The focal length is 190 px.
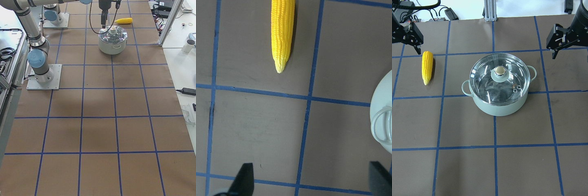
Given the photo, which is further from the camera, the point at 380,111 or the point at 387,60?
the point at 387,60

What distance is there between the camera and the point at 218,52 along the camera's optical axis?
45.7 cm

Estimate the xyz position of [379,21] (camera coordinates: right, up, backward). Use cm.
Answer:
(20.3, 18.0, -44.3)

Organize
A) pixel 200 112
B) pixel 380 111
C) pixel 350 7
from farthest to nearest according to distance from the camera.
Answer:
pixel 200 112, pixel 350 7, pixel 380 111

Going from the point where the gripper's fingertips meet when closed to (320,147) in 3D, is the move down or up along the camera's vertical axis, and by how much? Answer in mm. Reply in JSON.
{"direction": "down", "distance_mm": 71}

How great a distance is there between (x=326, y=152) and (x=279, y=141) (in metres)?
0.125

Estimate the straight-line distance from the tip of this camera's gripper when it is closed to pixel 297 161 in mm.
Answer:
350

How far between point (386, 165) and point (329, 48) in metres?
0.339

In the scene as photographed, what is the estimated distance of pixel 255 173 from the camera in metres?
0.500

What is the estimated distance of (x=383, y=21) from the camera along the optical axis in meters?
0.443

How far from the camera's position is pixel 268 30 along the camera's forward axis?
1.478ft

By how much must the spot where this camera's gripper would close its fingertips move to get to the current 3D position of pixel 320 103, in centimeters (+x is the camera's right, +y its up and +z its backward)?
(5.3, 4.4, -31.1)

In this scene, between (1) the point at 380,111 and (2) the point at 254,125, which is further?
(2) the point at 254,125

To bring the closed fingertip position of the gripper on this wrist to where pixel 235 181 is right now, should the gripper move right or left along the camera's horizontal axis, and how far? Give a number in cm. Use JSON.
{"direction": "left", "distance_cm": 4.9}

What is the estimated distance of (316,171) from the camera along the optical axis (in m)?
0.497

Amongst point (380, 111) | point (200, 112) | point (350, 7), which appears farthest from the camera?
point (200, 112)

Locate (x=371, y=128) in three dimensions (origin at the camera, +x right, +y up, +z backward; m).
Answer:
(0.150, -0.059, -0.365)

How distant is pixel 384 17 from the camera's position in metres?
0.442

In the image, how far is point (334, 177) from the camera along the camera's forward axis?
49.9cm

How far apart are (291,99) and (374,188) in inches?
13.72

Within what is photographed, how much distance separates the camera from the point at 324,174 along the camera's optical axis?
498 millimetres

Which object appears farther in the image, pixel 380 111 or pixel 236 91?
pixel 236 91

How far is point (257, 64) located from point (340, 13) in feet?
0.759

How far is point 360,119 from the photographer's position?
1.561 feet

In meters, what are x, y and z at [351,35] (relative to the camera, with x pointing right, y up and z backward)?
(0.137, 0.149, -0.448)

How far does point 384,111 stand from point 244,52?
33.5 centimetres

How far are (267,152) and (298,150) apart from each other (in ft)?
0.269
